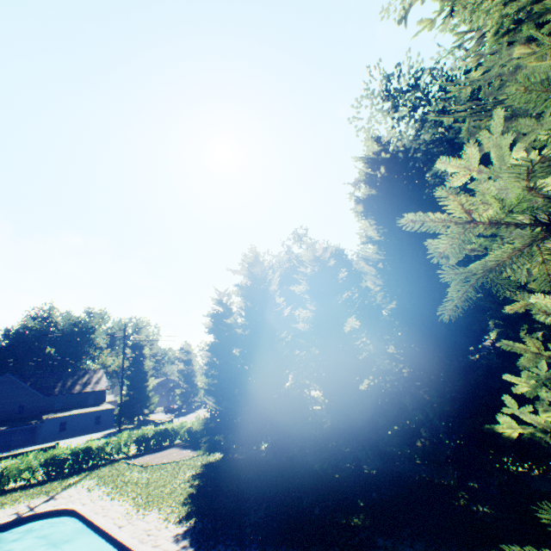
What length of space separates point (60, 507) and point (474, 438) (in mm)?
19776

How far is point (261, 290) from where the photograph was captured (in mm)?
19109

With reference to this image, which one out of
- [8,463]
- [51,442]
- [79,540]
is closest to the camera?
[79,540]

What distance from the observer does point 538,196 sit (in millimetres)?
2701

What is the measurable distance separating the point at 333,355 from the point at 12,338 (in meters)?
79.6

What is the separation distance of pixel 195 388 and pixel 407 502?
66611mm

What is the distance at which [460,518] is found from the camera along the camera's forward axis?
8.62 metres

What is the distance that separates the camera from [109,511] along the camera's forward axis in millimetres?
12883

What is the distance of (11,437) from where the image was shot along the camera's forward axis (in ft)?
144

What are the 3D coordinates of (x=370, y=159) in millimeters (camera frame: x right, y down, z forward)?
(5026, -6118, 14555)

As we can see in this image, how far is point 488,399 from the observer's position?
9.10 metres

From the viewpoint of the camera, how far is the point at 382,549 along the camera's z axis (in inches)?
300

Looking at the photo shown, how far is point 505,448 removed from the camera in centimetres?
951

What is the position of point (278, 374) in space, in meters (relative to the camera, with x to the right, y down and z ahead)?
(0.19, 6.20, 17.17)

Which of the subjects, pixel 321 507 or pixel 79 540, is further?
pixel 79 540

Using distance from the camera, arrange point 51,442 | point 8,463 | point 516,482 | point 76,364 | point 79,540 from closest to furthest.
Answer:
point 516,482, point 79,540, point 8,463, point 51,442, point 76,364

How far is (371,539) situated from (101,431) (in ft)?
176

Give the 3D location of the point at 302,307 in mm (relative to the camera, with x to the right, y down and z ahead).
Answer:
(3747, 4460, 38062)

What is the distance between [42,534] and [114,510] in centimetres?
461

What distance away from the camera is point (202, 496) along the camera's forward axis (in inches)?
517

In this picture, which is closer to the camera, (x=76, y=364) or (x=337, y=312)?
(x=337, y=312)

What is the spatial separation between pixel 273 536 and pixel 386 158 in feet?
50.8

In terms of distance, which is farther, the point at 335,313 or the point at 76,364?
the point at 76,364
